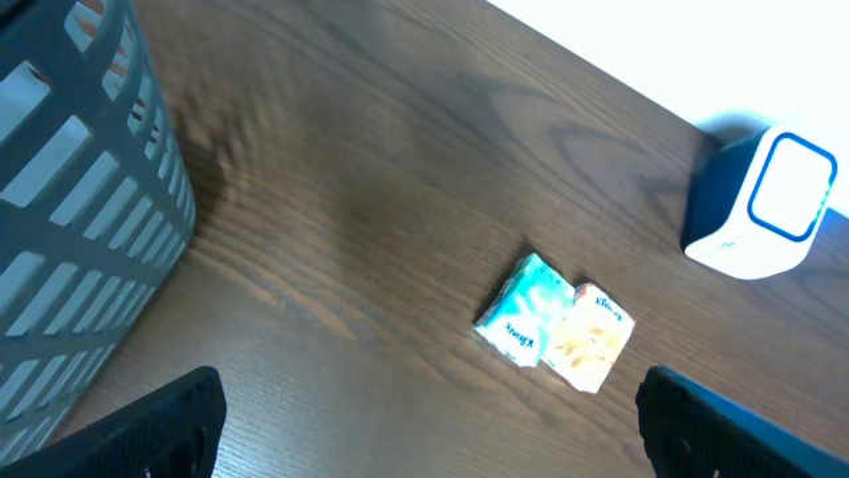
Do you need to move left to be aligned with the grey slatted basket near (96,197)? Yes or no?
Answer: yes
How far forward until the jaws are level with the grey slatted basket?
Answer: ~0.103 metres
